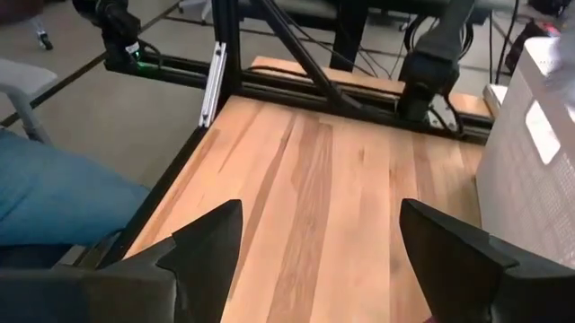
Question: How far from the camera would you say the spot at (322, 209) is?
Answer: The camera is 42.0 cm from the spot at (322, 209).

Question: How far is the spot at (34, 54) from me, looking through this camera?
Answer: 216.0 cm.

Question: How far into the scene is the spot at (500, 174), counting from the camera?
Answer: Close to 37.7 cm.

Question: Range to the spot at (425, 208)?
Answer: I'd say 9.5 cm.

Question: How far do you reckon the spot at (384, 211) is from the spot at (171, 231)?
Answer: I get 29.8 cm.

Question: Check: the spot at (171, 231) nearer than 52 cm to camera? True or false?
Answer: true

